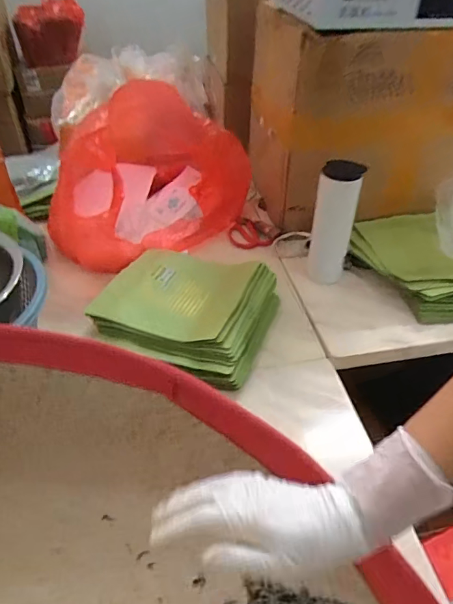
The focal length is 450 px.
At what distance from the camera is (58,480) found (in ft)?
1.722

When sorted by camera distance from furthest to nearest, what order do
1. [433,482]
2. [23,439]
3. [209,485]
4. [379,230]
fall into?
[379,230]
[23,439]
[209,485]
[433,482]

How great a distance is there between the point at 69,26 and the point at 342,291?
5.565 feet

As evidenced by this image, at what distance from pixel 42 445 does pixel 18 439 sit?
0.090 ft

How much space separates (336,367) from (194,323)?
0.783 feet

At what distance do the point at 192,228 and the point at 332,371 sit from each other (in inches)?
16.72

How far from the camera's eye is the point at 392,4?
73.9 centimetres

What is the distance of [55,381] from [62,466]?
0.332 feet

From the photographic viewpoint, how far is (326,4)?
756 millimetres

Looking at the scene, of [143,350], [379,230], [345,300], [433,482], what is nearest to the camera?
[433,482]

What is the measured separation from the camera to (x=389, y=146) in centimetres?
88.8

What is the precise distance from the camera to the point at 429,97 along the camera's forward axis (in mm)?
840

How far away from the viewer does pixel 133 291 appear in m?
0.748

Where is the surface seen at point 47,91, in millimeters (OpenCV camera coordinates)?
(-890, -1048, 2258)

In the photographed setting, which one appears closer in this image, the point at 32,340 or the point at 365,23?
the point at 32,340

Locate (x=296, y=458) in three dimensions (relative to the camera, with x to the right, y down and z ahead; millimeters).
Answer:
(74, 166, 482)

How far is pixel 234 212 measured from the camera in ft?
3.549

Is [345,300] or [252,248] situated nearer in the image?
[345,300]

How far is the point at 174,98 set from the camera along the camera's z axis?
91.9 cm

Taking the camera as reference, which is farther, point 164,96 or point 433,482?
point 164,96

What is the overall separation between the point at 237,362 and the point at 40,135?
2412mm

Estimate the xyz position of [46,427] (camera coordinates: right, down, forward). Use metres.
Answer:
(-0.209, 0.146, 0.527)

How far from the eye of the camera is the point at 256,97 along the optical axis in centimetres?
105.6
